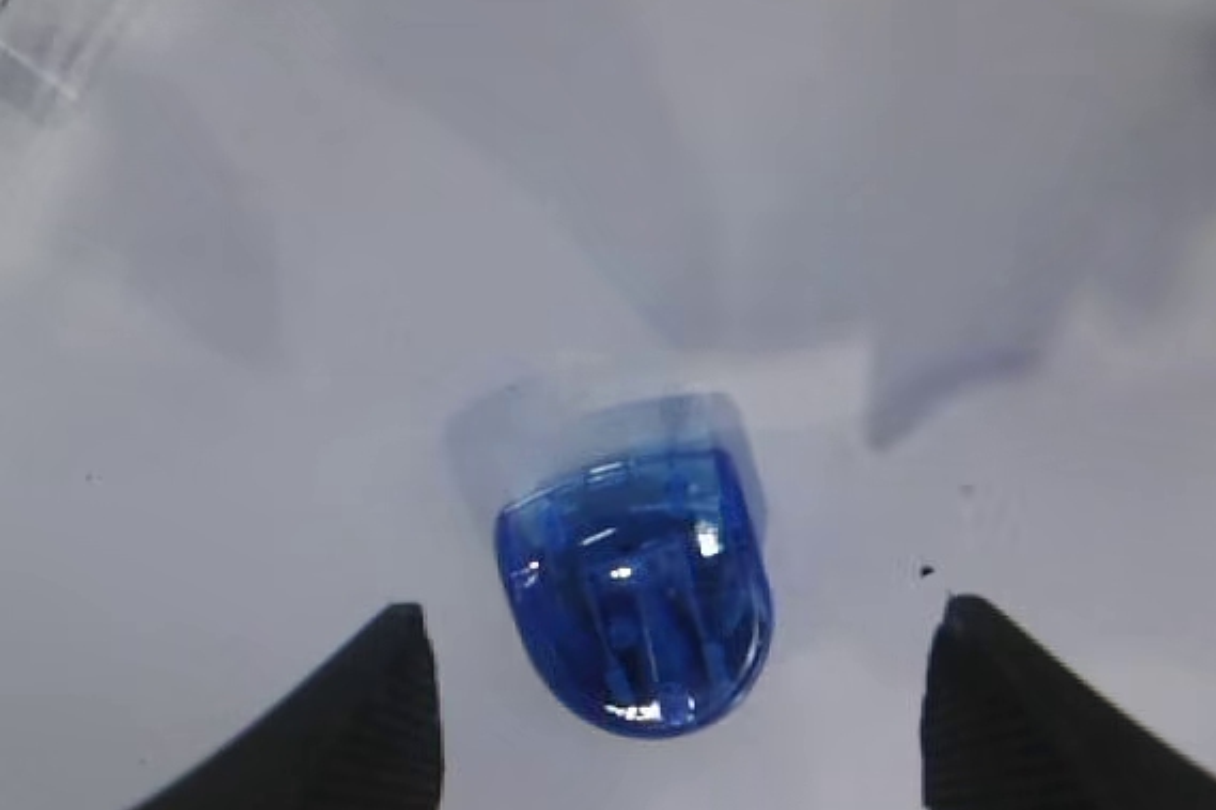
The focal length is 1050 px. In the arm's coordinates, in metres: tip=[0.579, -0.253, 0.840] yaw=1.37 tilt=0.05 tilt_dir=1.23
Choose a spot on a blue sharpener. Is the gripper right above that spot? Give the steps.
Blue sharpener: pixel (637, 599)
Spot straight below the gripper: (663, 501)
Gap right in the image: about -0.003 m
Gap up in the image: about -0.014 m
Image right, in the arm's axes = (cos(yaw), sin(yaw)) = (cos(1.37), sin(1.37)) = (0.199, 0.980)
Image up, in the arm's axes = (-sin(yaw), cos(yaw)) = (-0.980, 0.199)
Move = gap right * image right + gap up * image up = -0.003 * (0.199, 0.980) + (-0.014) * (-0.980, 0.199) = (0.013, -0.006) m
Goal = tip + move = (0.579, -0.253) + (0.013, -0.006) = (0.592, -0.259) m
Distance to move = sqrt(0.013^2 + (-0.006)^2) = 0.014 m
Lined up (within 0.02 m)? 0.014 < 0.02, so yes
